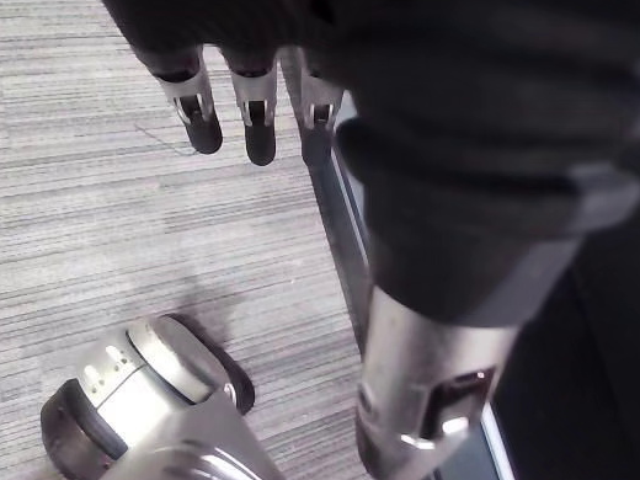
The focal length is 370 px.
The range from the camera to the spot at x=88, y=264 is 52.9 cm.
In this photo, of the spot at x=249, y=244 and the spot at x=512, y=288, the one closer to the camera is the spot at x=512, y=288.
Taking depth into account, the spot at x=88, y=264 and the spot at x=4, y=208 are 13.8 cm apart.
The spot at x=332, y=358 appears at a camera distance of 58.9 cm.
